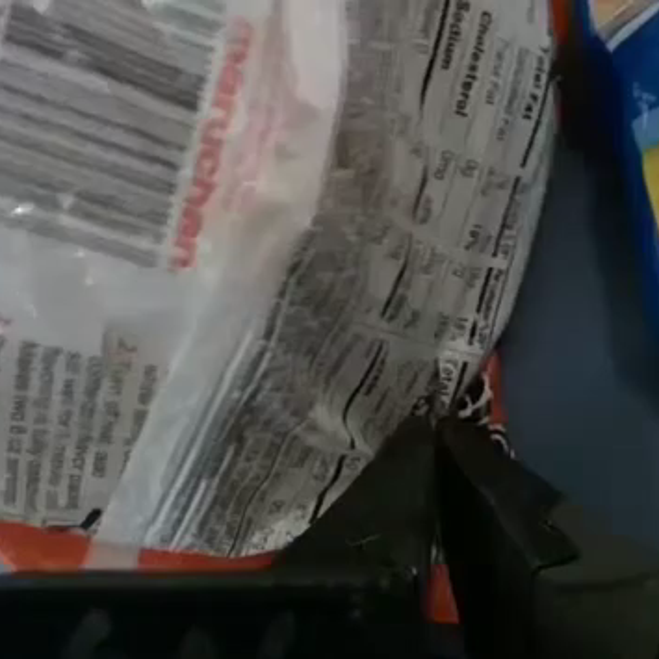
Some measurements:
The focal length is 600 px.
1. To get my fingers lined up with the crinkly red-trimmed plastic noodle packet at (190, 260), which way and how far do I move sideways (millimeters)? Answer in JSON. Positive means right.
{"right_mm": -33}
